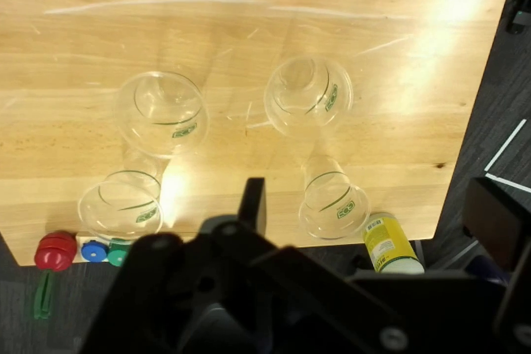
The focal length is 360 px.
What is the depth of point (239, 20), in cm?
43.1
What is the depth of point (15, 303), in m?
1.97
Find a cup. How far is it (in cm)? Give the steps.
Location: (335, 210)
Opposite edges: (304, 195), (368, 201)
Size in the image = sqrt((368 - 304)**2 + (201 - 195)**2) = 64 px
Actual size ~ 10.7 cm
Distance from the camera = focal length * actual size / size in the image = 360 * 10.7 / 64 = 60.2 cm
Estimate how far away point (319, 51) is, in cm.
46.2
